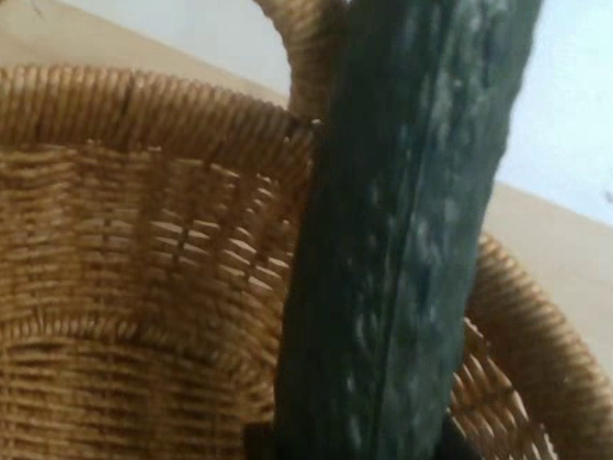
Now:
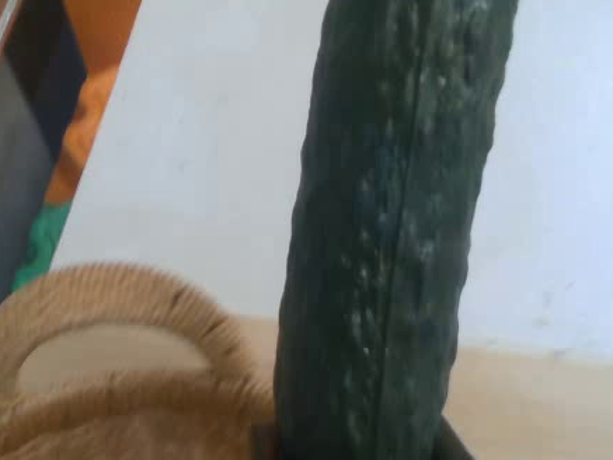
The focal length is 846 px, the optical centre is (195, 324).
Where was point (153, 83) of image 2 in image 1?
out of view
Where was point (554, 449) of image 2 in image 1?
[609, 350]
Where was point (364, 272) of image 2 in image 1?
moved
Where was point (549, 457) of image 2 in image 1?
[601, 359]
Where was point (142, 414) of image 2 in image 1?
[146, 165]
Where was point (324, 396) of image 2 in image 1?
moved
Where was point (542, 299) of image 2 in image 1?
out of view
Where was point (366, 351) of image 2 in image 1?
moved
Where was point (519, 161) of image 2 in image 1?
out of view
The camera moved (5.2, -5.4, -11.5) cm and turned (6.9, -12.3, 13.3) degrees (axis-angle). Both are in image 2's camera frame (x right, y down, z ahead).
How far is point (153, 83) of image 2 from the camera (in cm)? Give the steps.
Match in image 1: out of view, so can't triangulate
Depth by eye ≈ 50.7 cm
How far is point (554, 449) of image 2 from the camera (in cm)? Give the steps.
Match in image 1: (609, 350)
Lens distortion: too large to triangulate
Depth by eye ≈ 38.3 cm
